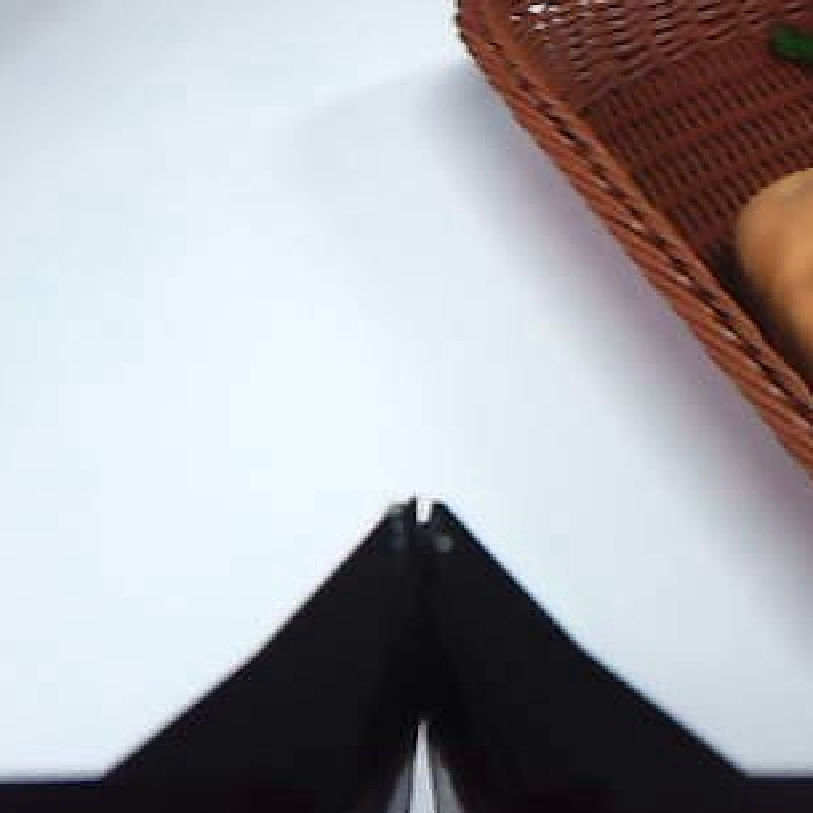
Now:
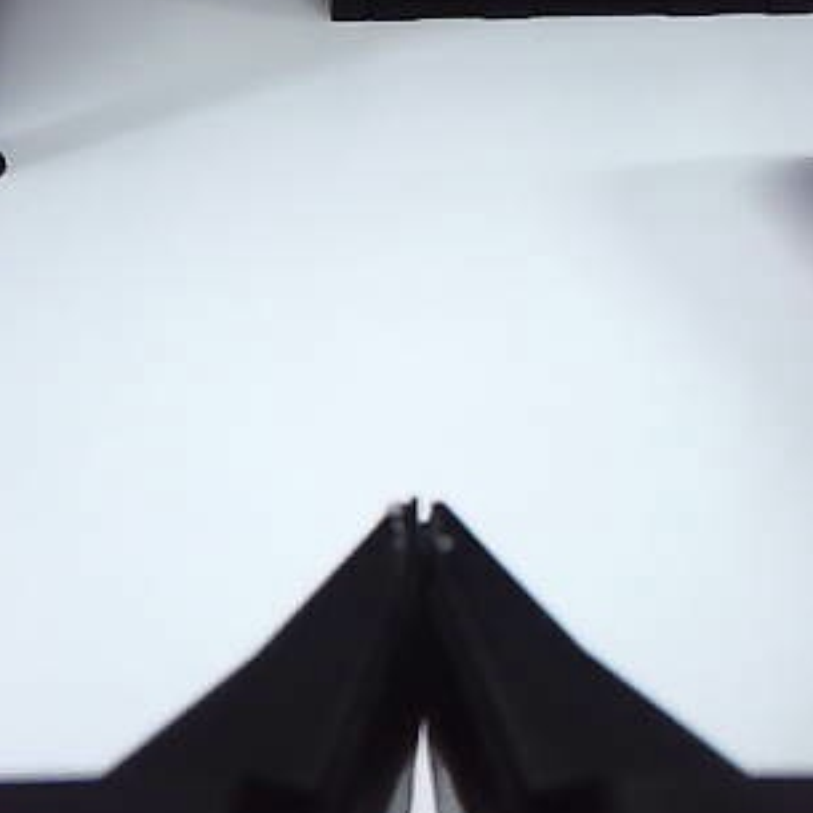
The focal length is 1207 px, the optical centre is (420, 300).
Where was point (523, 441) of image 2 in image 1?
[244, 457]
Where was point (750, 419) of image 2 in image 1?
[420, 386]
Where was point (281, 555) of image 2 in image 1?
[67, 622]
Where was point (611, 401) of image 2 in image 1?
[311, 395]
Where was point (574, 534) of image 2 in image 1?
[287, 540]
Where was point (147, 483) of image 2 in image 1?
out of view
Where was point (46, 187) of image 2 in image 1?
out of view
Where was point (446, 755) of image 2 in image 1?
on the gripper
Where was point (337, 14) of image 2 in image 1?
out of view
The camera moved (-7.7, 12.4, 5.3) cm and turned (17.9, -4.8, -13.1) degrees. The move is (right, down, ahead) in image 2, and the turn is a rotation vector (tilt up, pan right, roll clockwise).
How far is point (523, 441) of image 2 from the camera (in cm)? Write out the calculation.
Match in image 1: (244, 457)
Lens distortion: small
Corrected for the turn = (244, 457) rotated by (-17.9, 4.8, 13.1) degrees = (256, 826)
Disparity in y = 826 - 441 = 385 px
Pixels from centre = 826 - 300 = 526 px
Depth = (focal length · move down - pixels from centre · move ahead) / disparity = (1207 · 12.4 - 526 · 5.3) / 385 = (14966.8 - 2787.8) / 385 = 12179 / 385 = 31.6 cm
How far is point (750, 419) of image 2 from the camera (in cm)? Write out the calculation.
Match in image 1: (420, 386)
Lens distortion: small
Corrected for the turn = (420, 386) rotated by (-17.9, 4.8, 13.1) degrees = (458, 794)
Disparity in y = 794 - 419 = 375 px
Pixels from centre = 794 - 300 = 494 px
Depth = (focal length · move down - pixels from centre · move ahead) / disparity = (1207 · 12.4 - 494 · 5.3) / 375 = (14966.8 - 2618.2) / 375 = 12348.6 / 375 = 32.9 cm
